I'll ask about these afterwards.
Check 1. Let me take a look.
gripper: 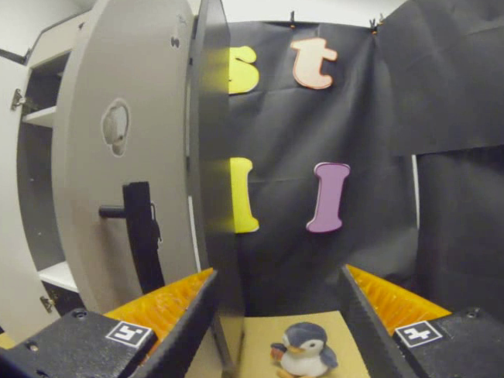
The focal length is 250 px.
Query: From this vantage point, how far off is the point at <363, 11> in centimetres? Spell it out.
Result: eighty-two centimetres
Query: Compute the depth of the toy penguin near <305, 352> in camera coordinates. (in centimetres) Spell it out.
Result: forty-one centimetres
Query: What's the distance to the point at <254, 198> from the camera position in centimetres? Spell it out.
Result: eighty-seven centimetres
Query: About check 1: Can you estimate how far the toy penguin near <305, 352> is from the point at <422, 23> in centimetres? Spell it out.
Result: one hundred twelve centimetres
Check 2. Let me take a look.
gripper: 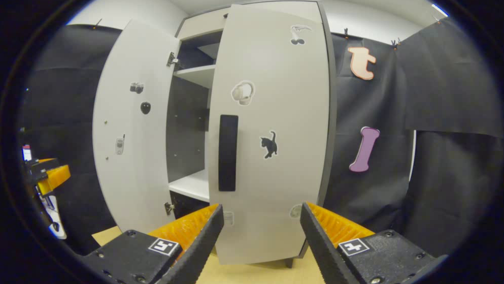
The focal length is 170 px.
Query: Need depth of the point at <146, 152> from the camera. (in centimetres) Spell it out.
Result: forty centimetres
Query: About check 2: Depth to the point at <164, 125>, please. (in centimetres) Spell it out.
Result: forty-seven centimetres
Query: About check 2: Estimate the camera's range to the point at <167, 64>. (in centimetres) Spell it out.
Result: forty-two centimetres
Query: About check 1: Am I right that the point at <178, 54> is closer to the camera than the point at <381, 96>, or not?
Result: yes
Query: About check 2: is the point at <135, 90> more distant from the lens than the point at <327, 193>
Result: no
